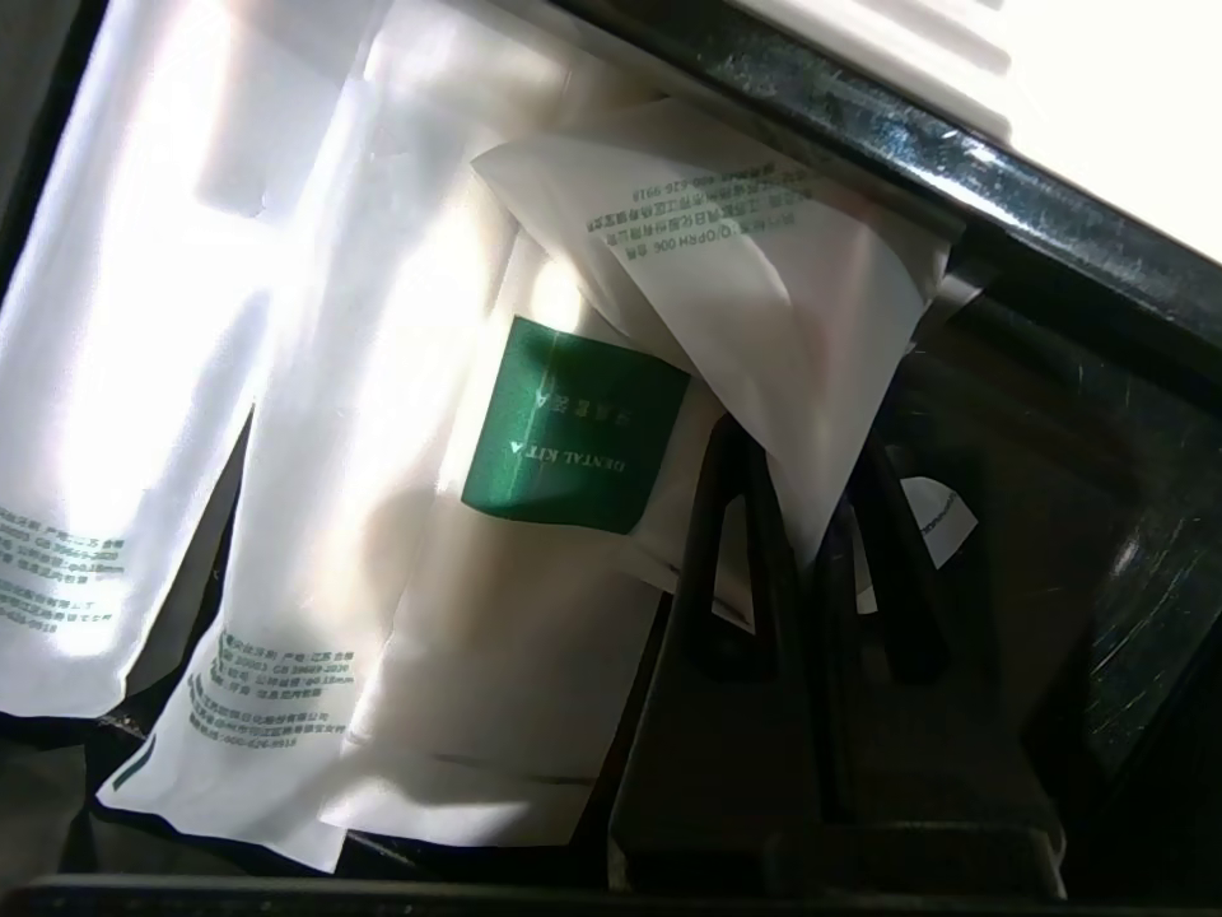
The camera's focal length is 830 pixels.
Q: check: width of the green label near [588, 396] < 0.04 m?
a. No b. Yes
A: b. Yes
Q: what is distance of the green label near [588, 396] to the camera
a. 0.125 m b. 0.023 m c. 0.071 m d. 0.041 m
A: a. 0.125 m
